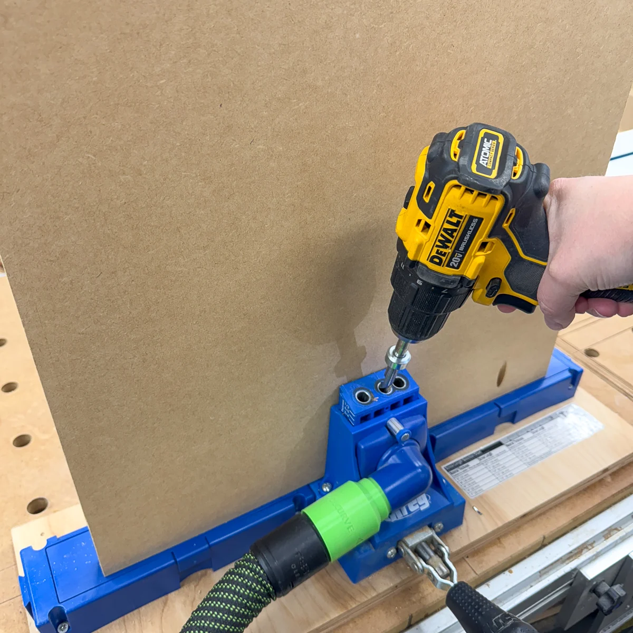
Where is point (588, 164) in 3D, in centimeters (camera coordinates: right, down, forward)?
(34, -19, 64)

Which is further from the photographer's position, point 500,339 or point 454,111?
point 500,339

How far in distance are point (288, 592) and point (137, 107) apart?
1.63 feet

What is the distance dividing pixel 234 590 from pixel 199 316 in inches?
10.7

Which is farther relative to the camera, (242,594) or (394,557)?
(394,557)

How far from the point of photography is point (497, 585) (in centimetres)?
69

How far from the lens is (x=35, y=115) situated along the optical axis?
0.33m

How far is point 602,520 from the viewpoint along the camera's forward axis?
0.76 m

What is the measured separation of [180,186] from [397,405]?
391 mm

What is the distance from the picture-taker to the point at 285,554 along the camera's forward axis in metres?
0.52

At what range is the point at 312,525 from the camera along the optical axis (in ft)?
1.75

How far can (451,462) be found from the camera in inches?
31.3

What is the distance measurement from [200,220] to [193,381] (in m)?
0.18

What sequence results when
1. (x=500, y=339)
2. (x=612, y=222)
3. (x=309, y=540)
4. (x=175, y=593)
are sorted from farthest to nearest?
(x=500, y=339) > (x=175, y=593) > (x=309, y=540) > (x=612, y=222)

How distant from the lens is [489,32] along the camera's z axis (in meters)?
0.47

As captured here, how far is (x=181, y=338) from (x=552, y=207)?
384 mm

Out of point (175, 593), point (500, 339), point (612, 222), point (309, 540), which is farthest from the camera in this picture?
point (500, 339)

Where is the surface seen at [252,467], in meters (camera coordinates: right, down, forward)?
(-0.08, 0.19, 0.64)

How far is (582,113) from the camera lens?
0.59 m

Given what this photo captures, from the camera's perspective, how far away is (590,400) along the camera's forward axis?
2.98 feet

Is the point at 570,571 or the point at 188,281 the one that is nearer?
the point at 188,281

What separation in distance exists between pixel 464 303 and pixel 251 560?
15.9 inches

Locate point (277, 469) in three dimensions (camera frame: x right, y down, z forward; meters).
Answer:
(-0.05, 0.20, 0.66)
